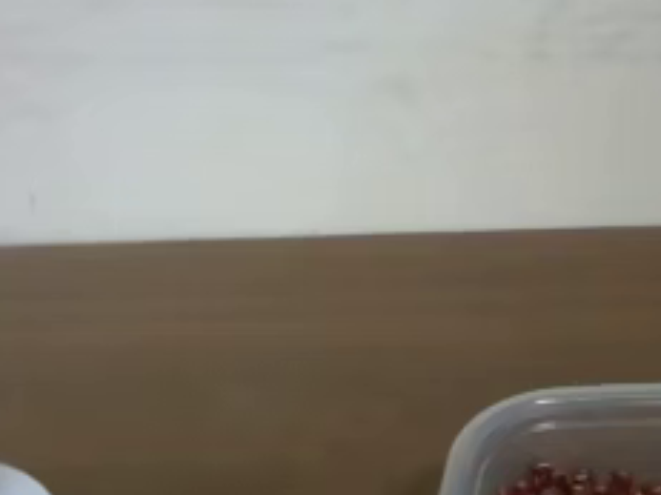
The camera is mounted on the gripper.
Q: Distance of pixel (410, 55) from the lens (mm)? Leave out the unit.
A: 591
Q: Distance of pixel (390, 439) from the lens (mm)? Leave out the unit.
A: 423
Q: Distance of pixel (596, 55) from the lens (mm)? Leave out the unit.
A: 564
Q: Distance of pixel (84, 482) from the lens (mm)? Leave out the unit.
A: 430
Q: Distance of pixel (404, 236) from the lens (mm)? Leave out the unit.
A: 634
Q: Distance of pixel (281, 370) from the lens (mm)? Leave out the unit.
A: 495
